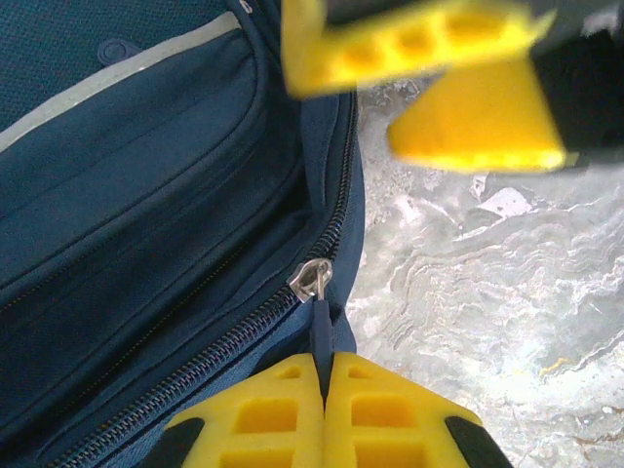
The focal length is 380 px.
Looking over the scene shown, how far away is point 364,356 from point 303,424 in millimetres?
144

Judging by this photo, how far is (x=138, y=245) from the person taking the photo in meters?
0.13

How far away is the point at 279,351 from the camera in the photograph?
110mm

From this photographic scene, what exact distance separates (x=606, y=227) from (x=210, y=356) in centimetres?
27.1

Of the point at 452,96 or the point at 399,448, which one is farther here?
the point at 452,96

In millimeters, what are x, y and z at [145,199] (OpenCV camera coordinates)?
(-58, -12, 130)

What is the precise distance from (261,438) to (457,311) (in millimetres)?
180

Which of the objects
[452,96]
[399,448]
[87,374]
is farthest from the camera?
[452,96]

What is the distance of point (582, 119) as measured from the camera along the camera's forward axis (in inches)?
4.78

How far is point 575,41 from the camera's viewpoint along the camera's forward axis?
0.12m

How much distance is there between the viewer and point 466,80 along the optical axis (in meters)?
0.14

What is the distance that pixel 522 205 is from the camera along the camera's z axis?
0.25m

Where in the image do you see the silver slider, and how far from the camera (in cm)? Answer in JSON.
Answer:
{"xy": [312, 280], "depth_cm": 10.3}

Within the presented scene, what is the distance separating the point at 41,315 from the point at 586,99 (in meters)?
0.19

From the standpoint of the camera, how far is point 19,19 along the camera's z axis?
141 millimetres

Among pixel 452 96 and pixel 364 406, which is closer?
pixel 364 406

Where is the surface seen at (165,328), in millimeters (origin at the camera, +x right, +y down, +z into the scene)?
(-52, 32, 130)

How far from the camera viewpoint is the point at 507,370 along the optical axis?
20.9 centimetres
